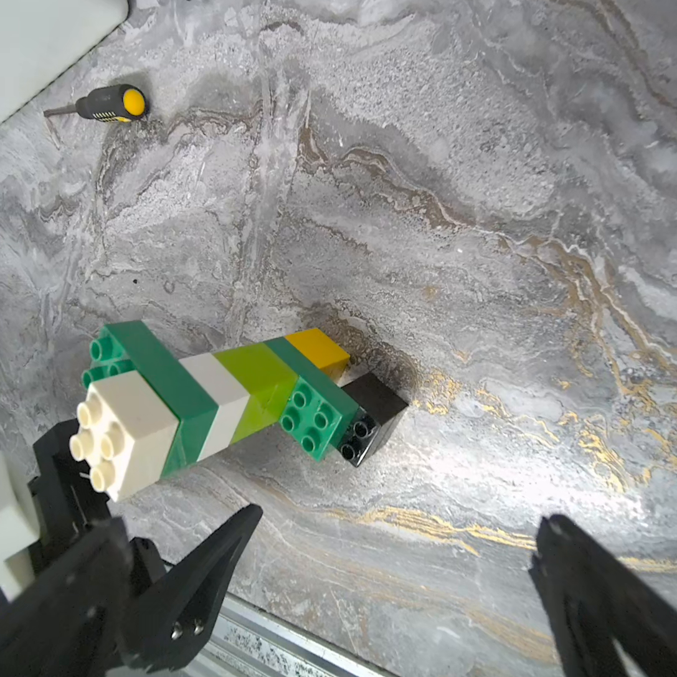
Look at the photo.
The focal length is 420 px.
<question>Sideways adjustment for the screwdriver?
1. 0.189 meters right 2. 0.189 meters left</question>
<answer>2. 0.189 meters left</answer>
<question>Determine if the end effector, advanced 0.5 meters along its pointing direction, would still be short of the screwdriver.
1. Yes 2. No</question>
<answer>2. No</answer>
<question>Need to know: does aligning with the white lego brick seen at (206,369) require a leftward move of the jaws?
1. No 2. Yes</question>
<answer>2. Yes</answer>
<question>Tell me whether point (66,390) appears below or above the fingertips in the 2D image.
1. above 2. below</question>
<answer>1. above</answer>
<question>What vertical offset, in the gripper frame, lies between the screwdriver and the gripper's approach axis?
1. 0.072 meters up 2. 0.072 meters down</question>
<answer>1. 0.072 meters up</answer>
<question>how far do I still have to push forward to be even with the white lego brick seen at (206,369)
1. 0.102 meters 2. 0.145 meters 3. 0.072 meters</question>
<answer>1. 0.102 meters</answer>
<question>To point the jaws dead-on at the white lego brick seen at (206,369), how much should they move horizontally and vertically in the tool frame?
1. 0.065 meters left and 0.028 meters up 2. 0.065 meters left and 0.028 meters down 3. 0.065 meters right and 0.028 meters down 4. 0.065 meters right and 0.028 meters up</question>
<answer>2. 0.065 meters left and 0.028 meters down</answer>
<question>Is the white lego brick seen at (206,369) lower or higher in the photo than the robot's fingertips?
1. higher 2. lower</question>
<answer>1. higher</answer>
